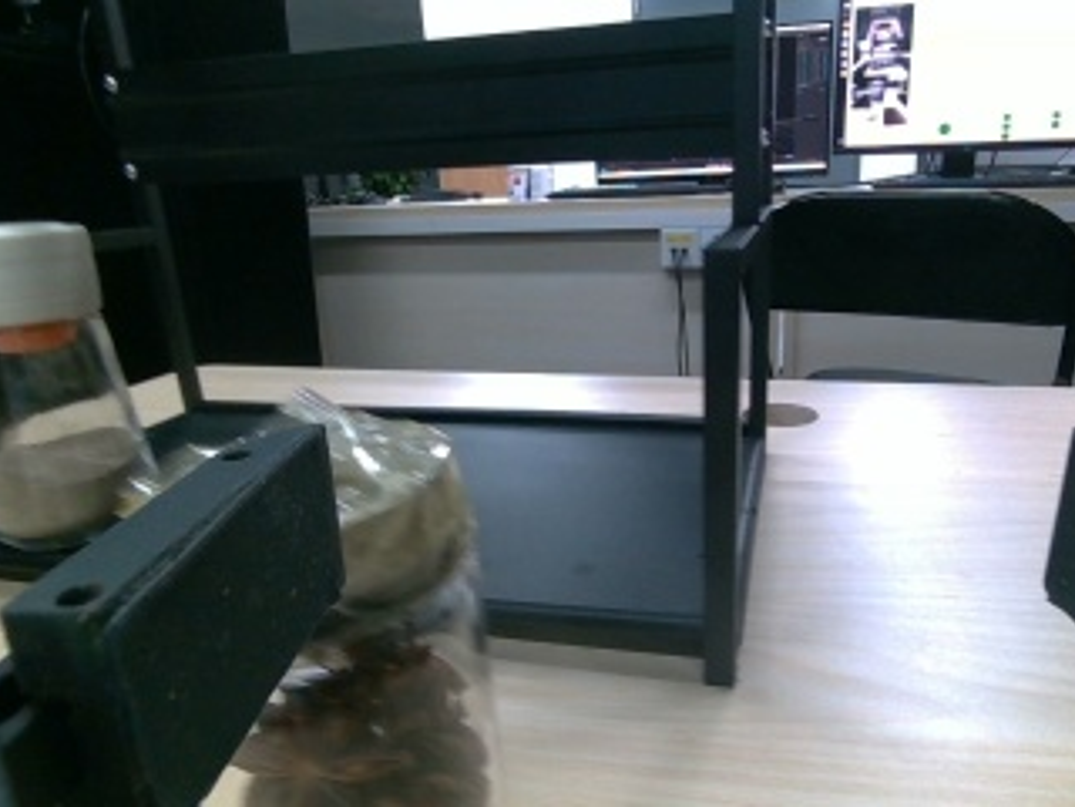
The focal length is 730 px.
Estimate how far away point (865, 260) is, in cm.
106.8
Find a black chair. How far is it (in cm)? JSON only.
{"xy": [925, 280], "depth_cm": 104.5}
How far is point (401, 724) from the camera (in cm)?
13.8
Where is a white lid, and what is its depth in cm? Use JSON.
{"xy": [8, 277], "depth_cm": 30.0}
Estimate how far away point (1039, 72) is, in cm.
176.6
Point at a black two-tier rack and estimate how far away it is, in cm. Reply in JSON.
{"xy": [589, 489], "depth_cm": 37.2}
